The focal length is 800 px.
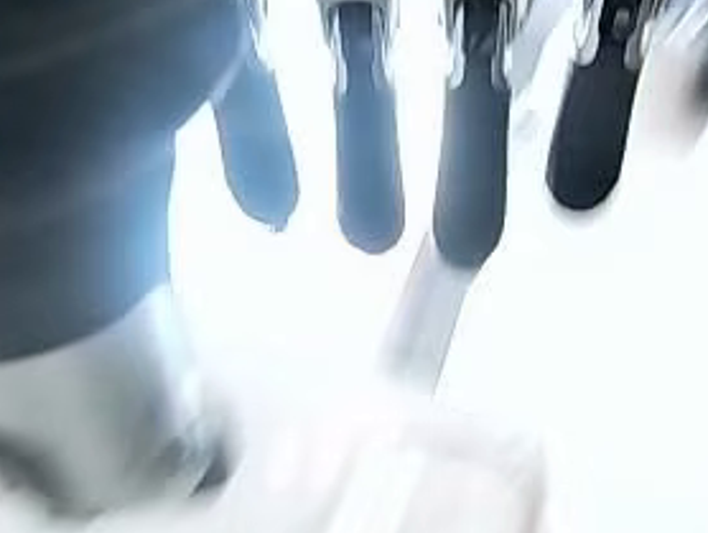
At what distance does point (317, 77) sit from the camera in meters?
0.125

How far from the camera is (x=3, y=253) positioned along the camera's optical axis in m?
0.073

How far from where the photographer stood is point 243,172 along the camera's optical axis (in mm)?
129

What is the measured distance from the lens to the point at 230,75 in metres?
0.071

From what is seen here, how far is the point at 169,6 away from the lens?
0.201ft

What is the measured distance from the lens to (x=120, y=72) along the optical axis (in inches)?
2.49

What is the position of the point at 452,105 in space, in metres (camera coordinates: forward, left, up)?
(0.125, -0.016, 0.025)

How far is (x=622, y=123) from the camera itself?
0.415ft

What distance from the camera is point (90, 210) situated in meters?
0.071

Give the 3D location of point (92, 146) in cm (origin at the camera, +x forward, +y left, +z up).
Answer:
(6.7, 2.1, 1.0)

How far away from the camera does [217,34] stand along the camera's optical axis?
0.219ft

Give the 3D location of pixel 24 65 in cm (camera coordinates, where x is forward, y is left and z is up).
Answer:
(5.8, 2.4, 1.4)
